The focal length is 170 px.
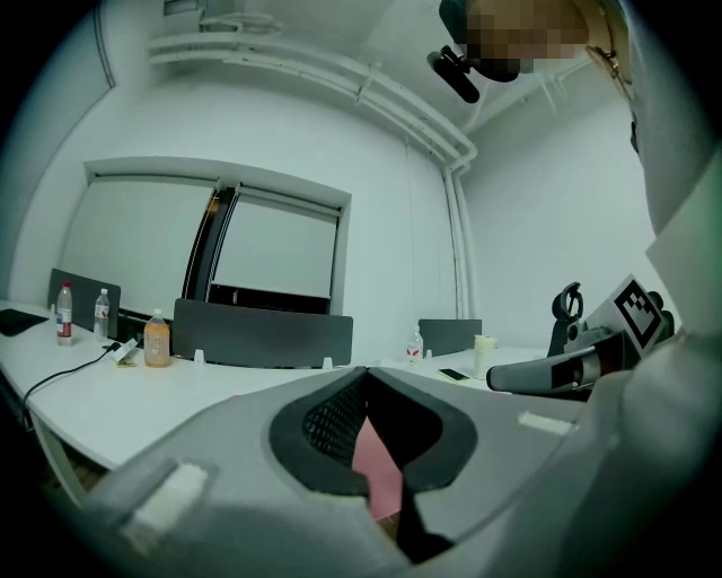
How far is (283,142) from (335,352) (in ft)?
4.13

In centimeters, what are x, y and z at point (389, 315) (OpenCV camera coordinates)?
(15.5, 17.9, 98.8)

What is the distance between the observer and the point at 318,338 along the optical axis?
706 mm

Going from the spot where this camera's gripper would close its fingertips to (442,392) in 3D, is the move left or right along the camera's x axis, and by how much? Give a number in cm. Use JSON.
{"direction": "right", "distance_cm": 3.0}

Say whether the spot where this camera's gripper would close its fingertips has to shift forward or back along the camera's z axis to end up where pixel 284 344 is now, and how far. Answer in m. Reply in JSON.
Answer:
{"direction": "forward", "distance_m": 0.533}

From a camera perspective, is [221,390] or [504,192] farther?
[504,192]

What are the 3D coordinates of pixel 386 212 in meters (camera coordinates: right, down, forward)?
(0.157, -0.498, 1.112)

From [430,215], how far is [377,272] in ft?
2.69

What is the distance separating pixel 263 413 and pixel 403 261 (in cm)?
112.3

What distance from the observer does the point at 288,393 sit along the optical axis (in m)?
0.07

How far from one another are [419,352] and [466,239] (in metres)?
1.40

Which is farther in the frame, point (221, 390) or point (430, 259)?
point (430, 259)

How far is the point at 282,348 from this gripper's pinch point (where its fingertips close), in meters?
0.66

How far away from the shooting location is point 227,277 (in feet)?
2.53

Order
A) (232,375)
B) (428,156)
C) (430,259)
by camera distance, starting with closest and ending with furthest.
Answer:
(232,375), (430,259), (428,156)

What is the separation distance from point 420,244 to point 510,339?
1.11 meters

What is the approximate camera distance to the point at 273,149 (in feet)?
2.59

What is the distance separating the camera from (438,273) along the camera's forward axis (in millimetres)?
1277

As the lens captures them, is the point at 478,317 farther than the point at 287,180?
Yes

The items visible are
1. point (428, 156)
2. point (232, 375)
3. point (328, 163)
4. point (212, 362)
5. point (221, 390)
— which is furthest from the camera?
point (428, 156)

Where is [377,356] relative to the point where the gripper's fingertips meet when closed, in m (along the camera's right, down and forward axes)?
(0.069, 0.343, 0.797)

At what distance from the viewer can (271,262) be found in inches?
35.23

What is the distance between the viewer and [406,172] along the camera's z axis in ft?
4.34

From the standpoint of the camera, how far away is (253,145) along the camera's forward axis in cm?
73.1

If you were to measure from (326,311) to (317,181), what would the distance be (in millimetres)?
785

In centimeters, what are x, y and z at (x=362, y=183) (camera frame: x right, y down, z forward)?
(-0.5, -69.2, 105.7)

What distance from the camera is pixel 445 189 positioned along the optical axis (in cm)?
160.9
